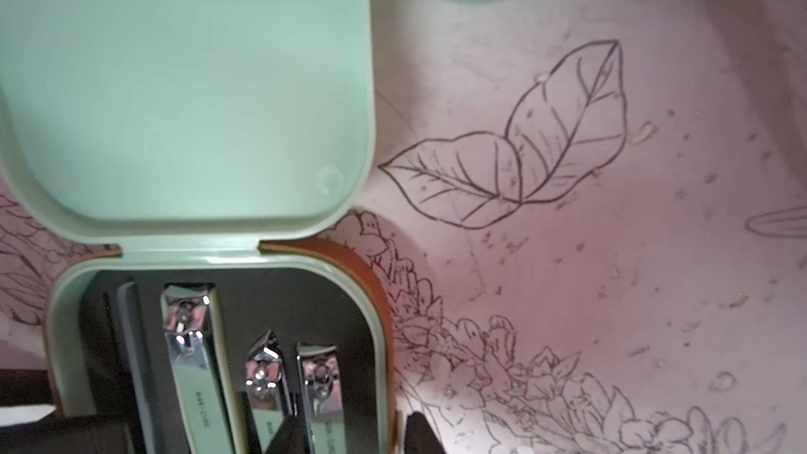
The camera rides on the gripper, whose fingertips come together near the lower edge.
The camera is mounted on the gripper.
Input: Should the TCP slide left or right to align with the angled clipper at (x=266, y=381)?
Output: left
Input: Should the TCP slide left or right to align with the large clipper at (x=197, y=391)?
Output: left
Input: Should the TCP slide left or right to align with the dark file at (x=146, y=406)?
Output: left
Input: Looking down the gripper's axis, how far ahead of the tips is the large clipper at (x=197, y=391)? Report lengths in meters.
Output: 0.014 m
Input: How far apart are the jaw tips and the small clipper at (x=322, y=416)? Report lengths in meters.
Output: 0.014 m
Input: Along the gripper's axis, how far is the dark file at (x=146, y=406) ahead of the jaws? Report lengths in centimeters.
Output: 1.6 cm
